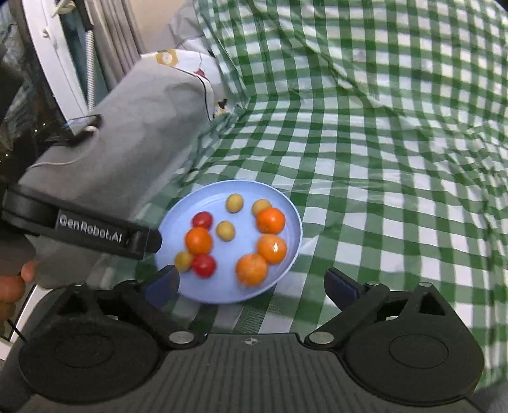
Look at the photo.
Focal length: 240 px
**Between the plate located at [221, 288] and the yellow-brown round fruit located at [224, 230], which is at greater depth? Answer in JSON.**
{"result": "yellow-brown round fruit"}

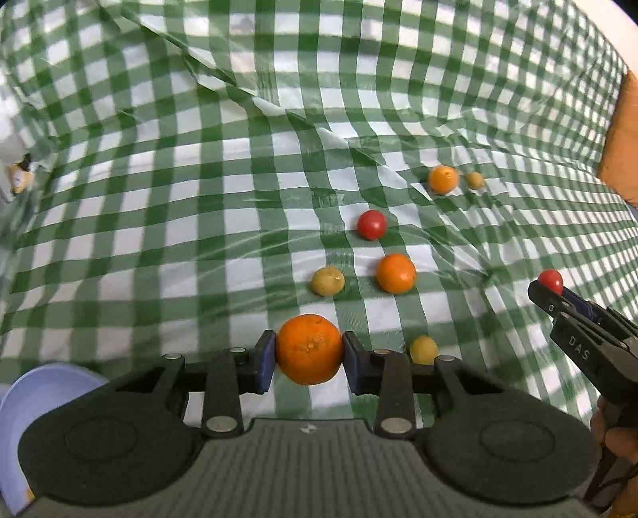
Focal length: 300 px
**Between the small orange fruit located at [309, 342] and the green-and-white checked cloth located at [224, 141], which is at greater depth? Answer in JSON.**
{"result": "green-and-white checked cloth"}

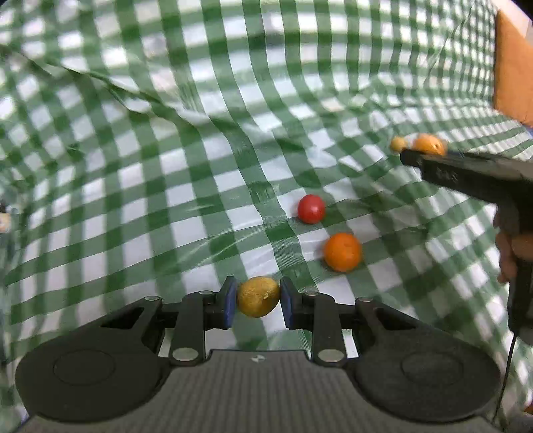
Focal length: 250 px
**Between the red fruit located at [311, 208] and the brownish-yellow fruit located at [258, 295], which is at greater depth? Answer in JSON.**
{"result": "red fruit"}

